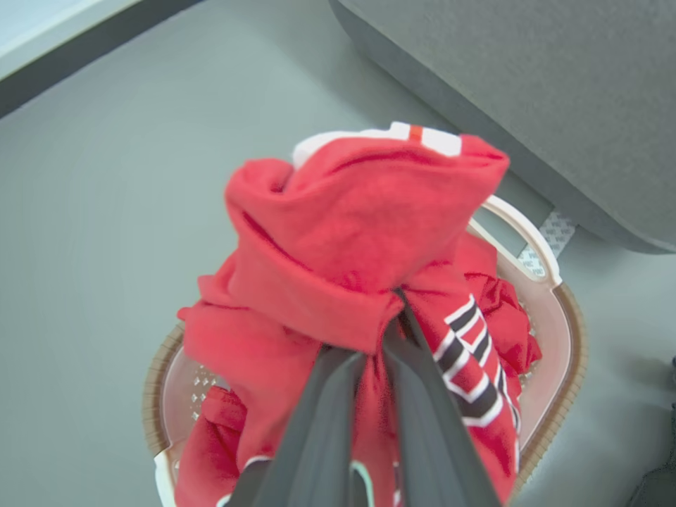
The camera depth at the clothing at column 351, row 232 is 7.8 cm.
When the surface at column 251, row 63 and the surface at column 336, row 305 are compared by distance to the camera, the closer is the surface at column 336, row 305.
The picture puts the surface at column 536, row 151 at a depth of 35.7 cm.
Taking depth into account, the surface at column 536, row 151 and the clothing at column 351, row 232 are 36.6 cm apart.
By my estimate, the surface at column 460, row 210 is 8.0 cm from the camera.
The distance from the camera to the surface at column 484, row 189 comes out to 7.9 cm.
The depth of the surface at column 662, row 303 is 41.4 cm.
